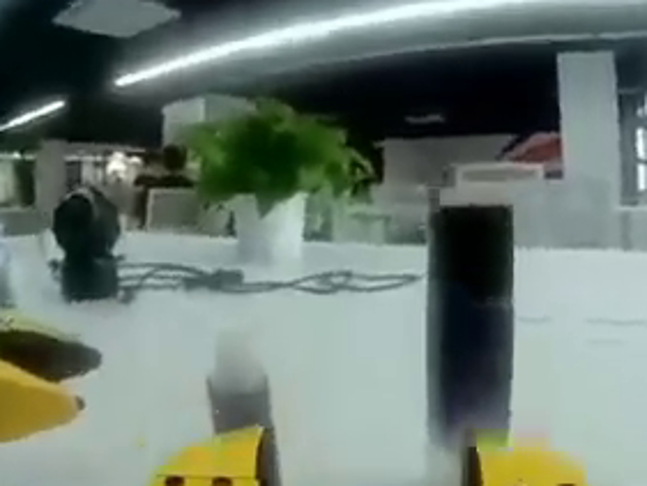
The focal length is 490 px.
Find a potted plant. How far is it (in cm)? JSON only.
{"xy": [265, 160], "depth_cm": 85.9}
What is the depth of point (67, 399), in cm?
12.9
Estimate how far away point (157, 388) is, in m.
0.295
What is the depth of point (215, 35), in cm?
407.1
